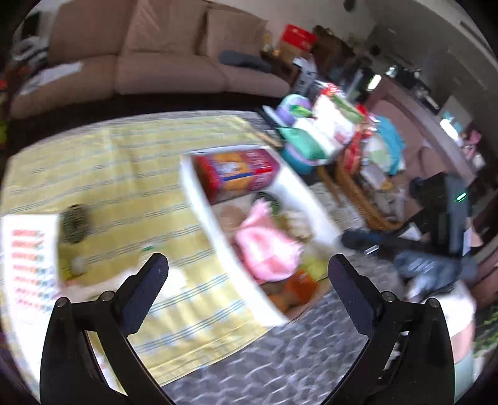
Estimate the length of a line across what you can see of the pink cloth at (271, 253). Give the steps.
Actual span ≈ 10.7 cm
Edges: (245, 220), (289, 276)
Apparent span = √((289 − 245)² + (276 − 220)²) = 71 px
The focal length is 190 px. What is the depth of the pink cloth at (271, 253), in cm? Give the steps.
Depth = focal length × actual span ÷ apparent span = 190 × 10.7 ÷ 71 = 28.6 cm
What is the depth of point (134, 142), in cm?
37.3
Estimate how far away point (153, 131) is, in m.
0.420
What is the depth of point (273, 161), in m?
0.394
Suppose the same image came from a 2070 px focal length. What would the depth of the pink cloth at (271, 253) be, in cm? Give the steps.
Depth = focal length × actual span ÷ apparent span = 2070 × 10.7 ÷ 71 = 312.0 cm
